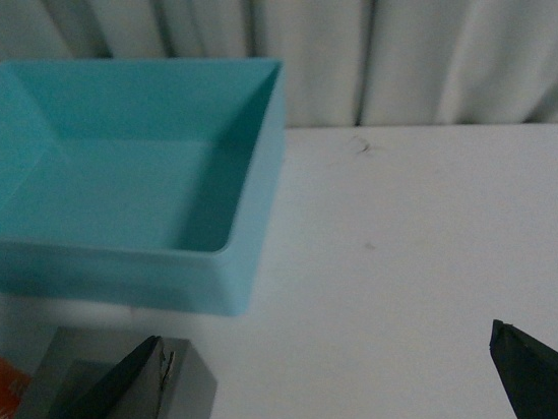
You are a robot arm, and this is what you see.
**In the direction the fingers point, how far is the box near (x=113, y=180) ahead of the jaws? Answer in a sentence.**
Looking down the gripper's axis, the fingertips are behind the box near (x=113, y=180) by 0.365 m.

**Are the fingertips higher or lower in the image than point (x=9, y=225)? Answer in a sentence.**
The fingertips are lower in the image.

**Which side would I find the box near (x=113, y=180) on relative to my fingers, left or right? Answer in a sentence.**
To line up with the box near (x=113, y=180), the gripper must shift left.

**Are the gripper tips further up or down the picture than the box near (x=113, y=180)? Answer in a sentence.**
In the picture, the gripper tips appear further down.

